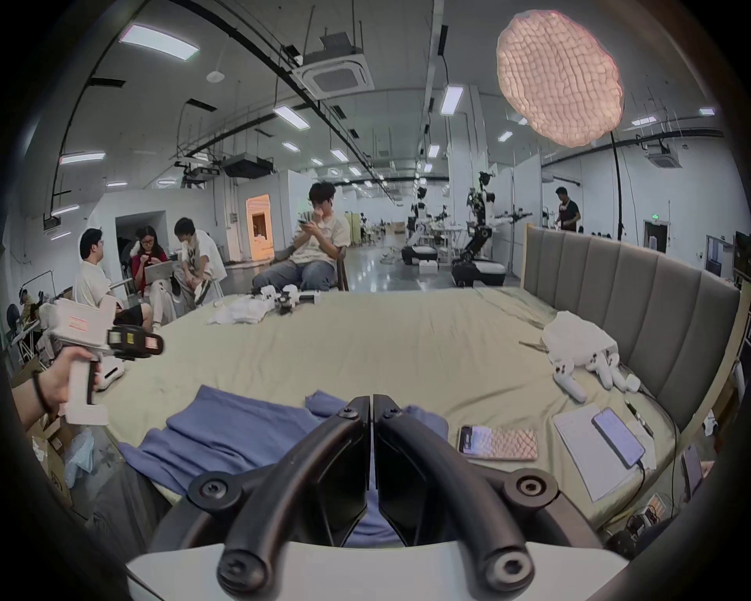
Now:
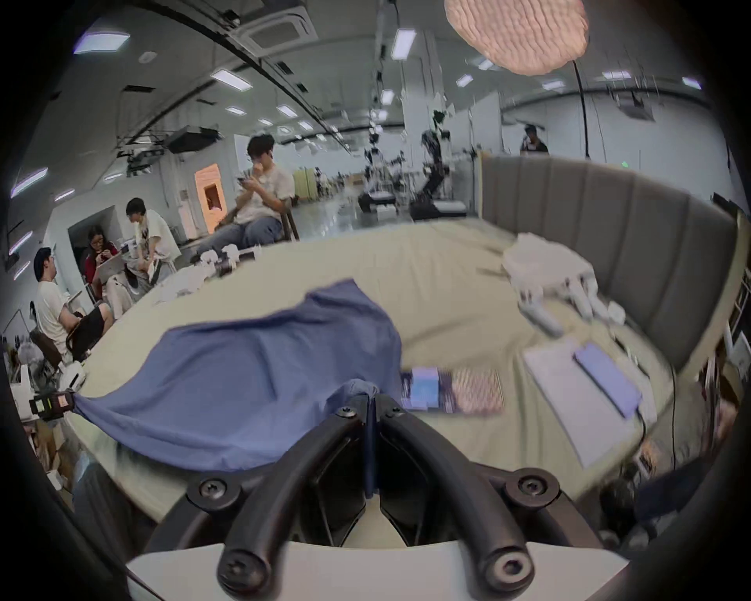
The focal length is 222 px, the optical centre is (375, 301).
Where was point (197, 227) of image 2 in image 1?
[241, 250]
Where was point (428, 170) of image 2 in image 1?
[472, 230]
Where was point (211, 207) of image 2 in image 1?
[257, 234]
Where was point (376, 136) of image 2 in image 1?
[423, 191]
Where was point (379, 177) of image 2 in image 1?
[422, 232]
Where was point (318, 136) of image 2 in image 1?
[365, 182]
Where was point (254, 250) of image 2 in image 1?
[314, 294]
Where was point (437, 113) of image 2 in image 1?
[482, 174]
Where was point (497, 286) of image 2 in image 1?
[537, 358]
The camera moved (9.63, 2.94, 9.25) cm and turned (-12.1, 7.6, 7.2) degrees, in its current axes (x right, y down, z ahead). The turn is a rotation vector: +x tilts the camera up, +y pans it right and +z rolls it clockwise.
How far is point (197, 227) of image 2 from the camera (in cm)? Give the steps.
Match in image 1: (241, 250)
Lens distortion: too large to triangulate
Depth ≈ 579.8 cm
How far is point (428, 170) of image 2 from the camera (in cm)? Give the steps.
Match in image 1: (472, 230)
Lens distortion: too large to triangulate
Depth ≈ 239.7 cm
